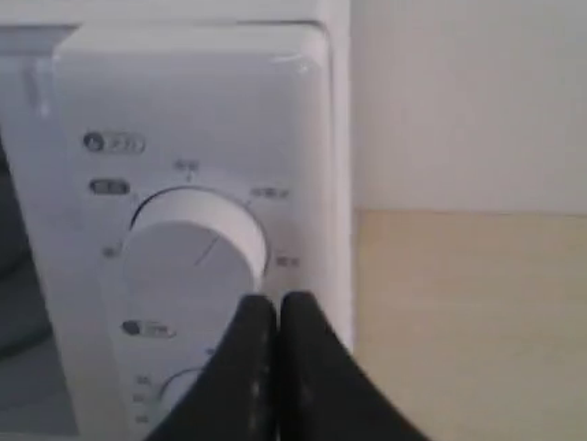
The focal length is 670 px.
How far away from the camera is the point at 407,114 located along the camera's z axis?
20.91 inches

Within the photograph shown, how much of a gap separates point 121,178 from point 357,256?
0.353 m

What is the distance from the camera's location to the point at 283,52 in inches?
7.36

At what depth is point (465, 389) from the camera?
1.361 ft

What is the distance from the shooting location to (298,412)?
0.086 m

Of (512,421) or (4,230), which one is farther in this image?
(4,230)

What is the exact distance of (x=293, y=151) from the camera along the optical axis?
0.196 metres

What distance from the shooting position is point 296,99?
0.620ft

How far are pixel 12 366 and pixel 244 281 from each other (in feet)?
0.731

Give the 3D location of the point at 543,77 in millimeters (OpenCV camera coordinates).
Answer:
(185, -106, 498)

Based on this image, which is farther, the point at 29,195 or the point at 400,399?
the point at 400,399

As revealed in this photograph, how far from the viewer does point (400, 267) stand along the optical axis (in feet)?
1.725

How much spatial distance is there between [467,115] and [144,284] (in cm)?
37.7

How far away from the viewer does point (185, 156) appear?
19.9 cm

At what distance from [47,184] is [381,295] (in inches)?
12.01

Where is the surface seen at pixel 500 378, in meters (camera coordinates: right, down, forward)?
(0.124, 0.094, 0.422)

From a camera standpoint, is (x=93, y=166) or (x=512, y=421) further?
(x=512, y=421)

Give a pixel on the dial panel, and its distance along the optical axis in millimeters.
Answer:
(196, 238), 199 millimeters
